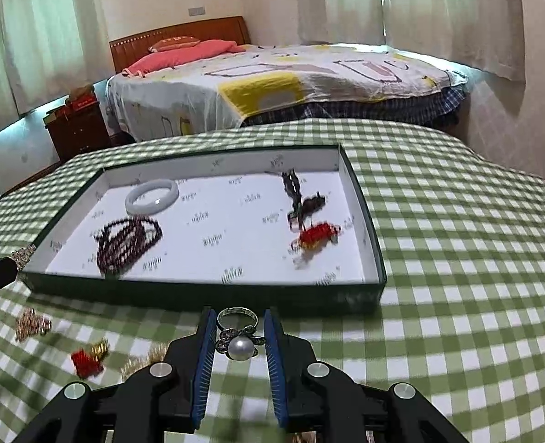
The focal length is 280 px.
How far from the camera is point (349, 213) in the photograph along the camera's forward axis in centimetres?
27.3

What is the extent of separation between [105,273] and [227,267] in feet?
0.39

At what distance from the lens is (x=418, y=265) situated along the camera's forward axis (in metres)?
0.21

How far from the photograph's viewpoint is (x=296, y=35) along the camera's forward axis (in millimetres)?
2034

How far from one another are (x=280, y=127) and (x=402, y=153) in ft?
0.81

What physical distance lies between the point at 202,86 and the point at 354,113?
456 millimetres

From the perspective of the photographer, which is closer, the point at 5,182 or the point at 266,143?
the point at 266,143

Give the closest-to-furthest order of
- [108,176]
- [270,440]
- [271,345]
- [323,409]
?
1. [323,409]
2. [271,345]
3. [270,440]
4. [108,176]

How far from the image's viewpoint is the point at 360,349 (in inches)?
6.40

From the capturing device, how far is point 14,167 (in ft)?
5.54

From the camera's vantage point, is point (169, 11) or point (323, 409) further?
point (169, 11)

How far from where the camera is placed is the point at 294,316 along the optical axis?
0.19 metres

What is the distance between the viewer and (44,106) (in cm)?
166.2

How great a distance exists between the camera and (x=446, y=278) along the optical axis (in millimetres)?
200

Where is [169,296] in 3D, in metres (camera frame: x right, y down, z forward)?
(-0.071, 0.051, 0.182)

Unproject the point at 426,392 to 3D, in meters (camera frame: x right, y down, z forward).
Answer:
(0.099, 0.100, 0.131)

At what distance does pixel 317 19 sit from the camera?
1.69 m

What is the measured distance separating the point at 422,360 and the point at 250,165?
28.3 cm

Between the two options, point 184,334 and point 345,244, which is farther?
point 345,244

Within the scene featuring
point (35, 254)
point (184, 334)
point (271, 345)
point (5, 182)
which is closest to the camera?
point (271, 345)

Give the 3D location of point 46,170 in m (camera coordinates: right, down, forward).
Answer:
(-1.979, -0.514, 1.901)

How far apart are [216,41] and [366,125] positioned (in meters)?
2.08

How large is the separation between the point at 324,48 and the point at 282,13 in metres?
0.90
